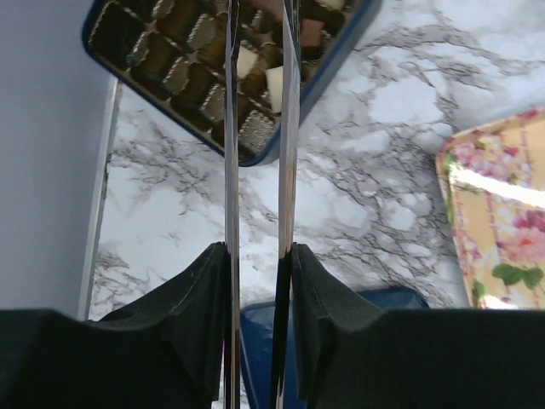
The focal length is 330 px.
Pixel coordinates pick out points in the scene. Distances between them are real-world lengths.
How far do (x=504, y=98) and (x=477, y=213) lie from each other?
0.094m

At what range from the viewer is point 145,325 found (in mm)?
59

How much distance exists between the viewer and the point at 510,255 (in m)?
0.275

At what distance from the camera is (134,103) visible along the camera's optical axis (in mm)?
330

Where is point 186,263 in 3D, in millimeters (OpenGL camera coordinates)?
(-91, -57, -345)

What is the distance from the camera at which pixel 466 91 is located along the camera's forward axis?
0.268 m

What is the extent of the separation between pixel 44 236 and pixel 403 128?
367 millimetres

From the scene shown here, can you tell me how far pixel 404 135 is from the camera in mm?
282

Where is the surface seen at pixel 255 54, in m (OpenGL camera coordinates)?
(-0.016, 0.130, -0.280)

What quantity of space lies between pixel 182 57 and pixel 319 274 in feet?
0.779

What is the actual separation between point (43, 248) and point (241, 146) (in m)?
0.237

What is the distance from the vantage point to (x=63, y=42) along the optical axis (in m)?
0.303

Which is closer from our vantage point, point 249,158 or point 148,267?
point 249,158

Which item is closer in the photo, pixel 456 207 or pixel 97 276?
pixel 456 207

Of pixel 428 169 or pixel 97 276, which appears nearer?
pixel 428 169

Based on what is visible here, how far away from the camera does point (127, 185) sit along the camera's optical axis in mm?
346

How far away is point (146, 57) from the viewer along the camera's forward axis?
0.276 m

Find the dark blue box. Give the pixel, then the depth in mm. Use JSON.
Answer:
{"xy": [336, 51], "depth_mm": 232}
